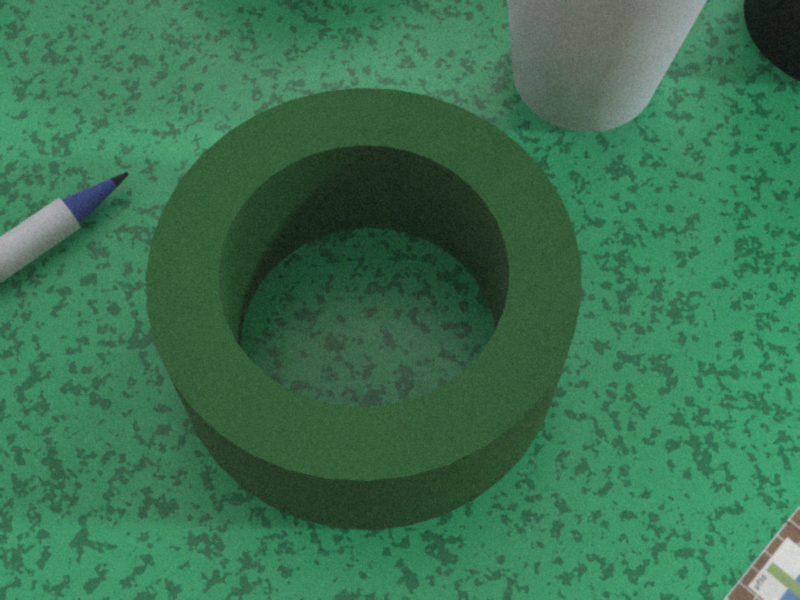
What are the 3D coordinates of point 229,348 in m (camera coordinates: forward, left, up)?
(0.309, 0.043, -0.012)

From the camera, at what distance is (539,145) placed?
391 mm

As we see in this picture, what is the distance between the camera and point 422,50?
0.41 m

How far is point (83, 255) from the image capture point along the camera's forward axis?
37.5 centimetres

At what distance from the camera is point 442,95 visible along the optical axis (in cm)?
39.9

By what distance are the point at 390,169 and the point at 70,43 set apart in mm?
134

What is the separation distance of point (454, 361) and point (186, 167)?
4.21 inches

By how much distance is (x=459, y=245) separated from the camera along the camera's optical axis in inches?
14.33

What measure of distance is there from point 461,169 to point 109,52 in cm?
14.4

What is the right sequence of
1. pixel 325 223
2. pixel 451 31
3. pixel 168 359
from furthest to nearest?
1. pixel 451 31
2. pixel 325 223
3. pixel 168 359

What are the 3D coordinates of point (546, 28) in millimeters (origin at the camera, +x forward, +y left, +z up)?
(345, -41, 77)

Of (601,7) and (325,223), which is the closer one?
(601,7)

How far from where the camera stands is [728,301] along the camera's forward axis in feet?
1.21

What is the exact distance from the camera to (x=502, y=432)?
300 millimetres

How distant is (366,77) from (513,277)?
0.378 feet

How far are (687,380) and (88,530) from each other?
0.18m

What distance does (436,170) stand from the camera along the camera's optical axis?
1.103 ft

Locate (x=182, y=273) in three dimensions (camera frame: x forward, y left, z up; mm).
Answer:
(318, 57, 7)

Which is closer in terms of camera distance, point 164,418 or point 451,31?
point 164,418

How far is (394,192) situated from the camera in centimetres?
35.6

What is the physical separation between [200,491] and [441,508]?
6.8cm

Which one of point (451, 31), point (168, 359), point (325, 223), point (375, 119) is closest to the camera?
point (168, 359)

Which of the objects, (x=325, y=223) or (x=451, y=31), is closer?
(x=325, y=223)
